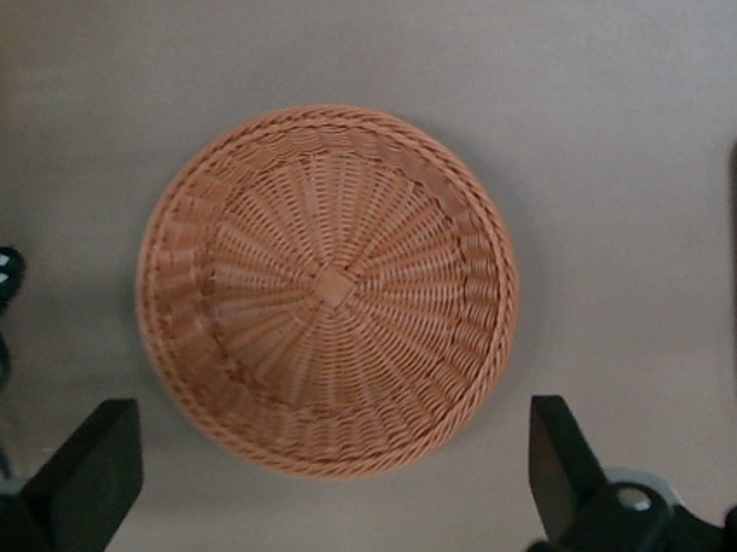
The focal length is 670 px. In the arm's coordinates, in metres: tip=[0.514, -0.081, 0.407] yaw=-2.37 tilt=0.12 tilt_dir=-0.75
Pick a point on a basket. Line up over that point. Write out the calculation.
Basket: at (326, 281)
Where the gripper would land: (407, 225)
Offset right in the image: about -0.068 m
Offset up in the image: about -0.045 m
Image right, in the arm's axes = (cos(yaw), sin(yaw)) = (cos(-2.37), sin(-2.37)) = (-0.717, -0.697)
Image up, in the arm's axes = (-sin(yaw), cos(yaw)) = (0.697, -0.717)
Move = offset right * image right + offset up * image up = -0.068 * (-0.717, -0.697) + (-0.045) * (0.697, -0.717) = (0.017, 0.080) m
Target = tip + move = (0.514, -0.081) + (0.017, 0.080) = (0.531, -0.001) m
Distance to move = sqrt(0.017^2 + 0.080^2) = 0.082 m
Lined up to begin with (within 0.02 m)? 0.082 >= 0.02, so no
